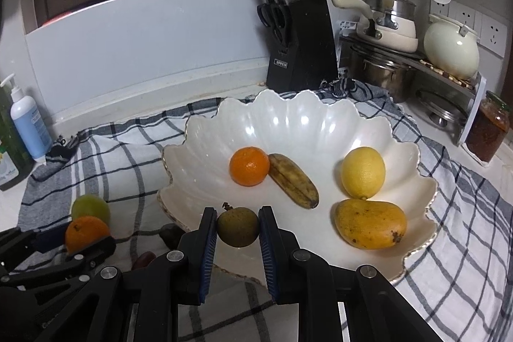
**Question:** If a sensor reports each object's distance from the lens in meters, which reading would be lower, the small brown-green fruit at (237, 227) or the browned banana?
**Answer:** The small brown-green fruit

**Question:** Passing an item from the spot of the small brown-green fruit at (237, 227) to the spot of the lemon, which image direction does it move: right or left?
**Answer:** Right

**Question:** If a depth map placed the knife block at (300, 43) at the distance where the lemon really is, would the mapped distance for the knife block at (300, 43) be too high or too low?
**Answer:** Too low

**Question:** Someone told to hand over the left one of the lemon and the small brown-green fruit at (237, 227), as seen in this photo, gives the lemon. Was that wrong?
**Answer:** Yes

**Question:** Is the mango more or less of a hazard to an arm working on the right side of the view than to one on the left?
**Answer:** More

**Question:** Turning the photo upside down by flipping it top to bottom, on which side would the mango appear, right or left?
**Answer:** Right

